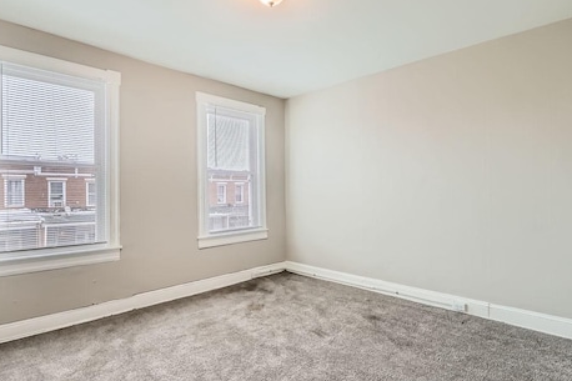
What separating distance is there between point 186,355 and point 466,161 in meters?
2.98

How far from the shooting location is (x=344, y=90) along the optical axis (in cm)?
422

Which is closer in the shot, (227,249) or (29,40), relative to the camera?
(29,40)

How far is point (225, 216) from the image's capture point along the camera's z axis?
426cm

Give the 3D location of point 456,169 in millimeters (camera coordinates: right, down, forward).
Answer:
(1674, -212, 3309)

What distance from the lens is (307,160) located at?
15.3ft

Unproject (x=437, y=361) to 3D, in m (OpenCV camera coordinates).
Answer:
(1.03, 1.16, 2.32)

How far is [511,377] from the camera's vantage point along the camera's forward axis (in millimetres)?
2119

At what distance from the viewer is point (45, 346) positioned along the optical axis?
2.54m

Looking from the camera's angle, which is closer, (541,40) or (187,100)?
(541,40)

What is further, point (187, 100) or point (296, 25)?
point (187, 100)

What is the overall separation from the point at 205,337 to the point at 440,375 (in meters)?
1.71

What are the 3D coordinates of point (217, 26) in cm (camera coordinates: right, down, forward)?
(-56, -136, 274)

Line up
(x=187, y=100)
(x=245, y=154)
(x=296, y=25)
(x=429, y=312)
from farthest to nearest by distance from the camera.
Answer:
(x=245, y=154) > (x=187, y=100) > (x=429, y=312) > (x=296, y=25)

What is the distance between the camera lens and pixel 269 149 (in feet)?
15.5

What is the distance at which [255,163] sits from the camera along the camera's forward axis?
181 inches

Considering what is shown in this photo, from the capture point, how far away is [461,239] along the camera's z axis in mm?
3277

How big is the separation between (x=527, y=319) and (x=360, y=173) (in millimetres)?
2108

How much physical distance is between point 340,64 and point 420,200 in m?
1.69

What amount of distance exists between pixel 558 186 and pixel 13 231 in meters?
4.43

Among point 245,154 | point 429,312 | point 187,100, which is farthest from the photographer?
point 245,154

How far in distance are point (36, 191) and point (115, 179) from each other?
63 cm

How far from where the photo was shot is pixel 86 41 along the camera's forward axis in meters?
3.01
